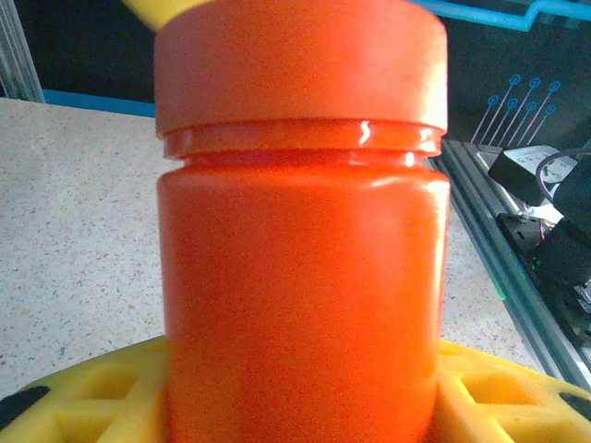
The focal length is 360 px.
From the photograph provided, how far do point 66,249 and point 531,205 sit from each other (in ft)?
2.018

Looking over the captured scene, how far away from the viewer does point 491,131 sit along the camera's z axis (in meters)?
0.658

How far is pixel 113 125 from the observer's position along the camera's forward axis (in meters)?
0.538

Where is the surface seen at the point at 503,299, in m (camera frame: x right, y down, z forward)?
(0.242, 0.091, 0.415)

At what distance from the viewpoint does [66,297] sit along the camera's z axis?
0.317 metres

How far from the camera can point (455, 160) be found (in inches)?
24.42

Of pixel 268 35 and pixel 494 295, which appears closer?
pixel 268 35

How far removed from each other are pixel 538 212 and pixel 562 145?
0.249 m

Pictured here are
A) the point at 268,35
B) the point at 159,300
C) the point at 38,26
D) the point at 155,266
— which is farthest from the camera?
the point at 38,26

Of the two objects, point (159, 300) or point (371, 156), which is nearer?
point (371, 156)

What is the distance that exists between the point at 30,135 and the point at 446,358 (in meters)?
0.591

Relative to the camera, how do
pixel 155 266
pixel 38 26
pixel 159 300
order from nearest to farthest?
pixel 159 300, pixel 155 266, pixel 38 26

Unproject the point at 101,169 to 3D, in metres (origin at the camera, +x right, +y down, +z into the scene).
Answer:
(-0.248, -0.066, 0.456)

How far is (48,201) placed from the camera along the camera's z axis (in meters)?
0.401

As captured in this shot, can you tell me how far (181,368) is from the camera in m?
0.060

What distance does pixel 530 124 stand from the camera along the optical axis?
0.649m

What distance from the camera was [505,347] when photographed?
0.346 meters

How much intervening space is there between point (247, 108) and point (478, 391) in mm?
66

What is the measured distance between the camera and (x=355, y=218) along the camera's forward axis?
5.0cm

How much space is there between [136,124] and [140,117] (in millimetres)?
22

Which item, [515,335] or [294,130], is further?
[515,335]

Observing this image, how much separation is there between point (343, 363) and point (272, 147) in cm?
3.4

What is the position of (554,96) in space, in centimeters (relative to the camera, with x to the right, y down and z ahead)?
(44.8, -21.5, 61.5)
